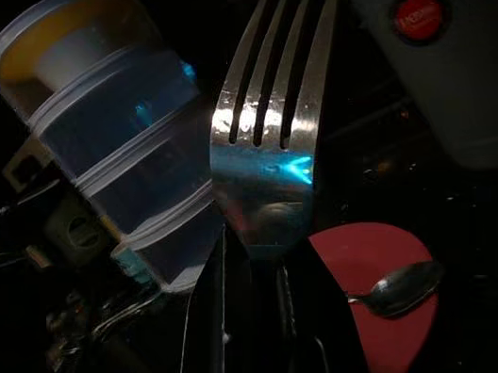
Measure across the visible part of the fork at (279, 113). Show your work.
True span ≈ 2.4 cm
Edge pixels: (217, 106), (319, 119)
Span in pixels = √((319 − 217)² + (119 − 106)²) = 103 px
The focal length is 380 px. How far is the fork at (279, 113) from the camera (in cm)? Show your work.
Depth = focal length × true span / span in pixels = 380 × 2.4 / 103 = 8.9 cm
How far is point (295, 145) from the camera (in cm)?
7.8
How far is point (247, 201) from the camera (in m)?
0.080
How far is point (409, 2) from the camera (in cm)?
31.1
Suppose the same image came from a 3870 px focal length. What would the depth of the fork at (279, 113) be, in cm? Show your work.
Depth = focal length × true span / span in pixels = 3870 × 2.4 / 103 = 90.2 cm
